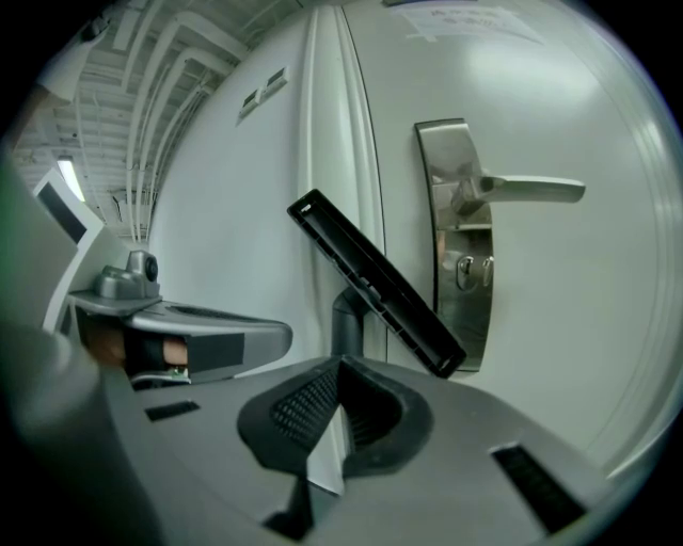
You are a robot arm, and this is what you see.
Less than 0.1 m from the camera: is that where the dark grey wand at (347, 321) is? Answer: nope
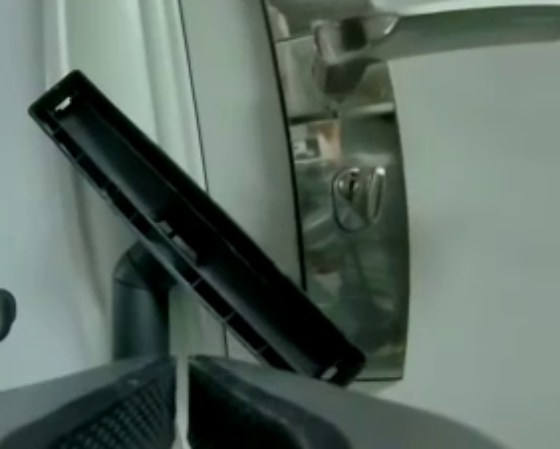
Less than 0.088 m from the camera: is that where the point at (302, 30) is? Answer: nope
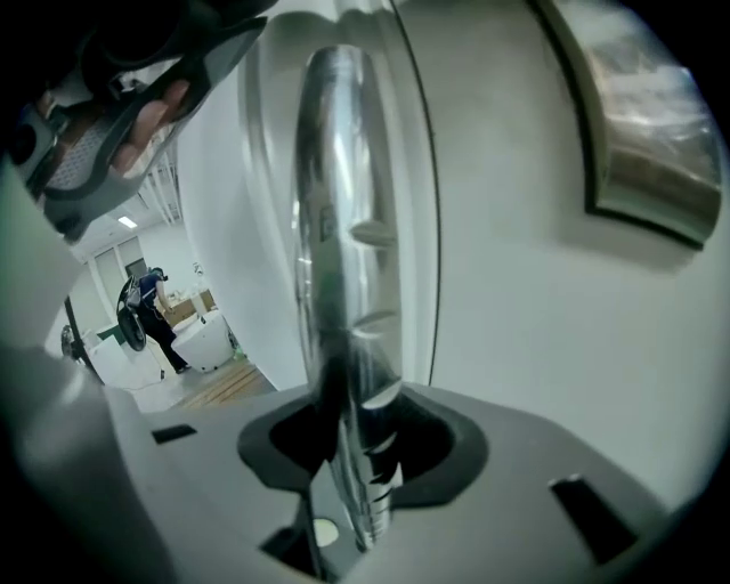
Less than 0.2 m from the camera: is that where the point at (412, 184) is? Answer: yep
